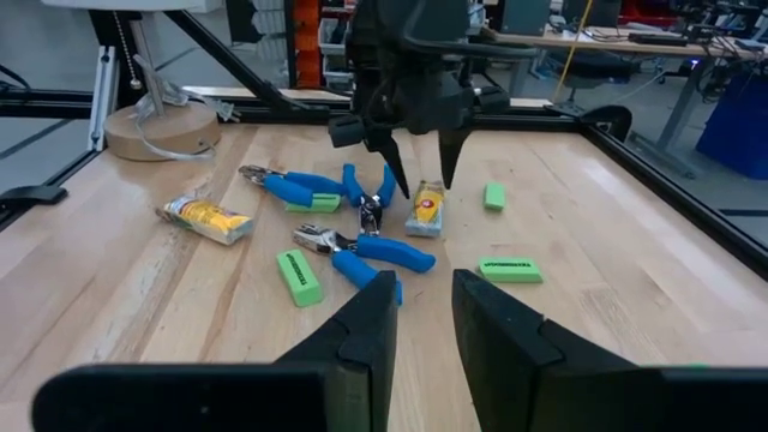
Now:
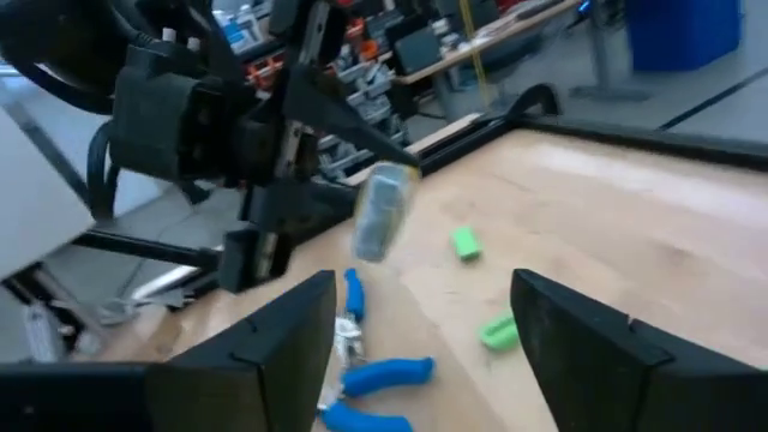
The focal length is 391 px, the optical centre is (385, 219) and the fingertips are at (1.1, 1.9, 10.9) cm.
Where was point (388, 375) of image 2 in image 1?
[395, 252]
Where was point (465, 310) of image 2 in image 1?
[472, 242]
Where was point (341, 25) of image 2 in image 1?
out of view
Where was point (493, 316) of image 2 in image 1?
[493, 256]
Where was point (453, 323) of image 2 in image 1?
[458, 246]
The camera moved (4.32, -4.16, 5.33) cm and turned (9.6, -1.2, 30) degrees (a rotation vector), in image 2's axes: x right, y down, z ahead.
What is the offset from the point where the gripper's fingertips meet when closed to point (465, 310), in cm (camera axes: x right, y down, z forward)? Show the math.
Match in image 1: (472, 242)
Lens distortion: small
Without the rotation = (472, 242) rotated by (-9.6, 1.2, -30) degrees = (498, 256)
Shift in y = 256 - 310 = -54 px
Pixels from centre = 256 - 219 = 37 px
Depth = (focal length * move down - pixels from centre * move ahead) / shift = (391 * (-4.16) - 37 * 5.33) / (-54) = (-1626.56 - 197.21) / (-54) = -1823.77 / (-54) = 33.8 cm
Right of the camera = (x - centre x) * depth / focal length = (465 - 385) * 33.8 / 391 = 6.9 cm
Down from the camera = (y - centre y) * depth / focal length = (310 - 219) * 33.8 / 391 = 7.9 cm
Offset = (right, down, depth) - fingertips = (6.9, 7.9, 33.8) - (1.1, 1.9, 10.9) = (5.8, 6.0, 22.9) cm
Is that point where the fingertips would close? no
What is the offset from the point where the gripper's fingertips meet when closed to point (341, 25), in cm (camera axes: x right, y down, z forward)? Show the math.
Match in image 1: out of view, so can't triangulate
Depth by eye: about 23.4 cm
Right of the camera = (x - centre x) * depth / focal length = (341 - 385) * 23.4 / 391 = -2.6 cm
Down from the camera = (y - centre y) * depth / focal length = (25 - 219) * 23.4 / 391 = -11.6 cm
Offset = (right, down, depth) - fingertips = (-2.6, -11.6, 23.4) - (1.1, 1.9, 10.9) = (-3.7, -13.5, 12.5) cm
Is that point where the fingertips would close? no
